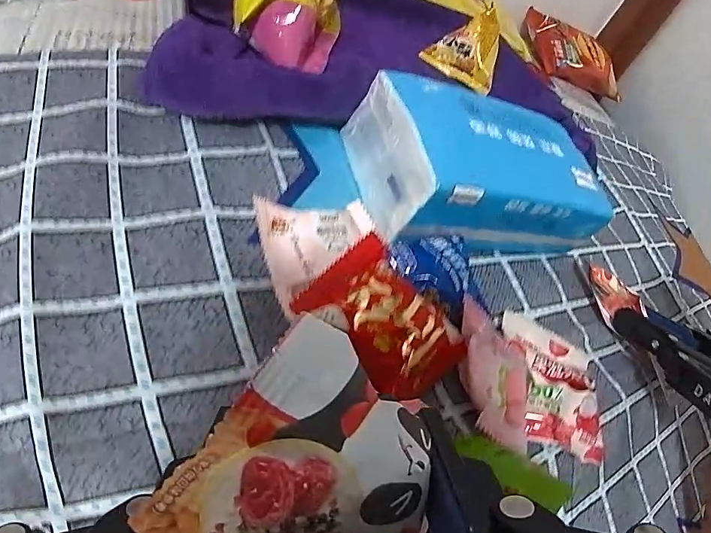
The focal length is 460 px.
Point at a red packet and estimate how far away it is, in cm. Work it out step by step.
Location: (405, 341)
Endpoints: (329, 267), (433, 385)
Span in pixels = √((433 - 329)² + (385 - 267)²) = 157 px
Actual span ≈ 6.5 cm
Distance = focal length · actual span / span in pixels = 460 · 6.5 / 157 = 19.0 cm
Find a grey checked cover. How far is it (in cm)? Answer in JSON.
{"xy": [4, 296], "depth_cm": 15.0}
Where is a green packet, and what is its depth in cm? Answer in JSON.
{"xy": [514, 470], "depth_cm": 14.2}
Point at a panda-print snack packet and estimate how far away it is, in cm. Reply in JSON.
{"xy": [313, 467], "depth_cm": 7.6}
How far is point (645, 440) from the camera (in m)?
0.24
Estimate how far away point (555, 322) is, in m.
0.26
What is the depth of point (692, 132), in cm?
52.7
